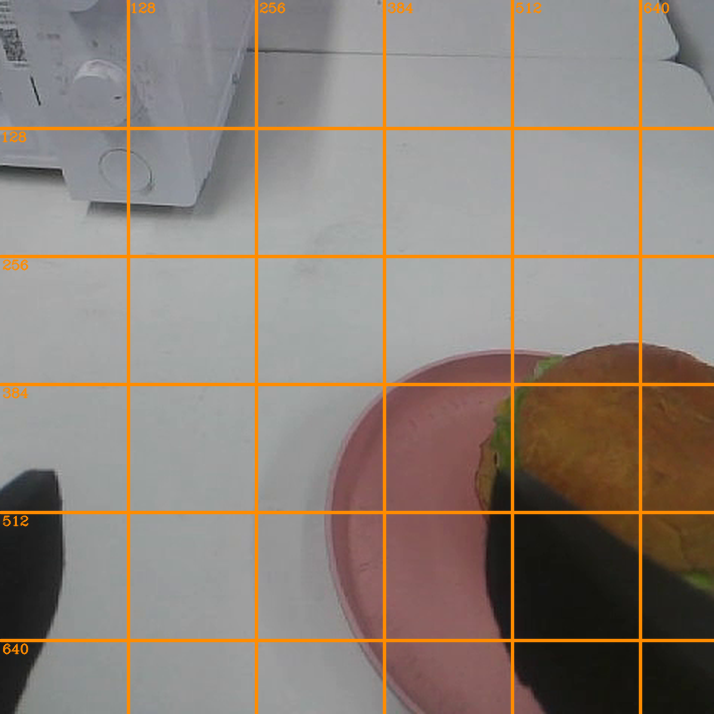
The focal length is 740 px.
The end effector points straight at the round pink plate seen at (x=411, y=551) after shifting 2.8 inches to the right and 6.4 inches down.
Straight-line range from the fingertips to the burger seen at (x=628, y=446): 8.5 inches.
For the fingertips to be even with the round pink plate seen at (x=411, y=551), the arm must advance 8.0 inches.
